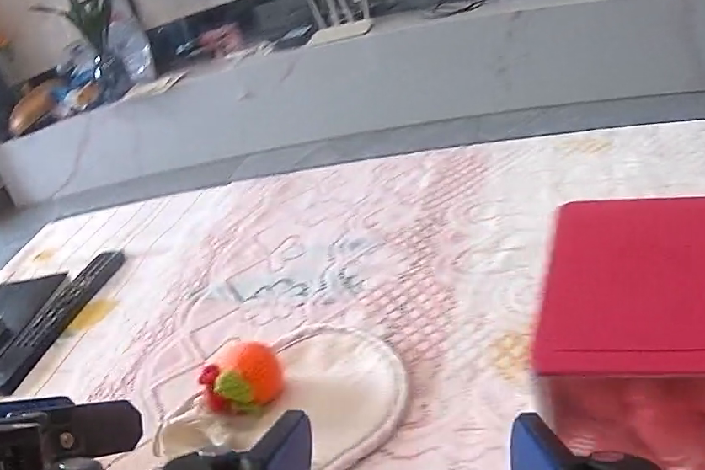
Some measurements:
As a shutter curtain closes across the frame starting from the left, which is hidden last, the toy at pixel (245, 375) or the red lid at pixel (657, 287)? The red lid
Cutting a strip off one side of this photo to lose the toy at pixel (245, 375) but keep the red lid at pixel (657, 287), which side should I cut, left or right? Left
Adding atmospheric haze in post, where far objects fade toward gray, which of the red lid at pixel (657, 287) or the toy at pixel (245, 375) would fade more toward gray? The toy
